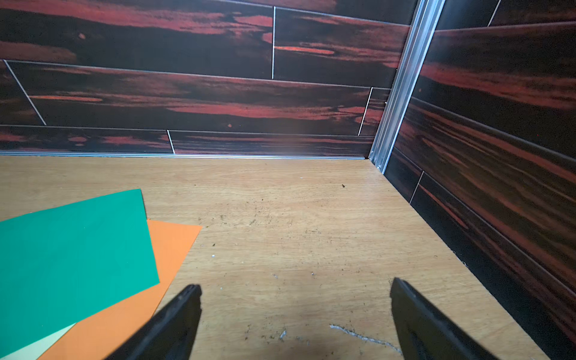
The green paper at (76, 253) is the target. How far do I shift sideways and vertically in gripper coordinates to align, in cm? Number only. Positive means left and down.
[24.8, 8.7]
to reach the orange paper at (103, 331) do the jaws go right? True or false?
False
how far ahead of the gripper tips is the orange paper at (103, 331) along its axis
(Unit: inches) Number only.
1.4
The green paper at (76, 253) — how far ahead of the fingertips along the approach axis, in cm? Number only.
10.6
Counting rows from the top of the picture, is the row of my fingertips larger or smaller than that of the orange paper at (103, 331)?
Smaller
